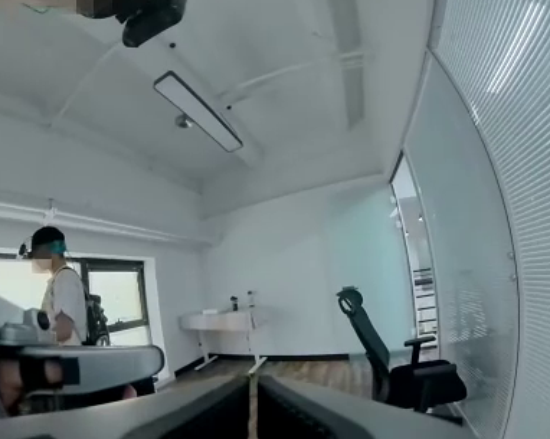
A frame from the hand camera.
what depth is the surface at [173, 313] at about 9.6 feet
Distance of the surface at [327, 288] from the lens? about 9.8 feet
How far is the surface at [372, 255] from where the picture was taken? about 9.5 feet
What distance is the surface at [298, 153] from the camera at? about 12.3 feet
